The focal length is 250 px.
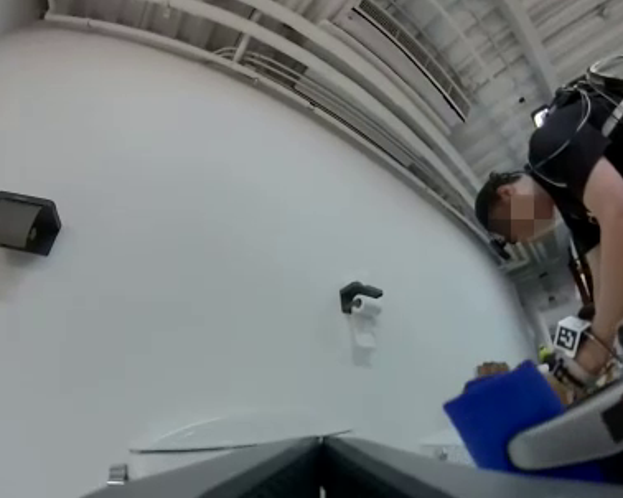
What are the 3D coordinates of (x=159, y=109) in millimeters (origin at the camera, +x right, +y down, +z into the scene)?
(-638, -630, 965)

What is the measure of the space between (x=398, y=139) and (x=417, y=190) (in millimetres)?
554

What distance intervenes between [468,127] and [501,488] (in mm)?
2951

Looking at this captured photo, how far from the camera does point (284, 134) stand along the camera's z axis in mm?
1404

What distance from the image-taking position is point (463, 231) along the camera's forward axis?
9.222 feet

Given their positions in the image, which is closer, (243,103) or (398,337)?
(398,337)

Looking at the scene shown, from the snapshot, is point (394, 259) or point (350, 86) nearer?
point (394, 259)

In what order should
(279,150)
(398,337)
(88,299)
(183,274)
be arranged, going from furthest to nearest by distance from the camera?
(279,150) > (398,337) > (183,274) > (88,299)

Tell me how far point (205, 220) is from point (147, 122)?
526 mm

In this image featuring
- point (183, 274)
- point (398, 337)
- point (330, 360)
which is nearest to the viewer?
point (183, 274)

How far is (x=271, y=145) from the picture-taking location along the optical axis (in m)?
1.268

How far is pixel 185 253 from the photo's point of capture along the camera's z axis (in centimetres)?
70.6

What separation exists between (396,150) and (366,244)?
120.9cm

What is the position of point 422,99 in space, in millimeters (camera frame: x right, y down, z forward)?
(840, -1199, 1813)

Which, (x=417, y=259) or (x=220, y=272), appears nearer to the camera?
(x=220, y=272)

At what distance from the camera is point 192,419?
1.529 ft

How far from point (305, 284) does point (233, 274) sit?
0.274 meters

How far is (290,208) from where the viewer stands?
109.3 cm

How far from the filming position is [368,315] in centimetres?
92.9

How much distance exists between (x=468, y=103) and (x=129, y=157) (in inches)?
95.28

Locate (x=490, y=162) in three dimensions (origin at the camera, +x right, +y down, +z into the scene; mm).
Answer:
(1964, -1064, 2494)

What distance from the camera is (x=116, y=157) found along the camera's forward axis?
73.6cm

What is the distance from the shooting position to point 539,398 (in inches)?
4.15
